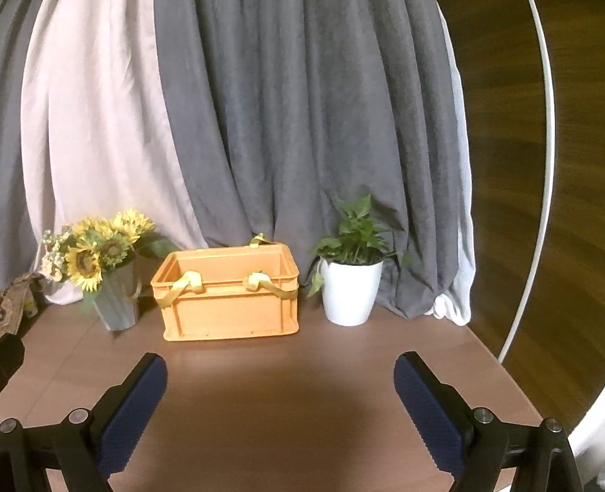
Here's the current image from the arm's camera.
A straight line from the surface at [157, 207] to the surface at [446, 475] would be 0.774 m long.
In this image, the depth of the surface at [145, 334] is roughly 0.566 m.
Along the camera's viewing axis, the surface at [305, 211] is 0.659 m out.
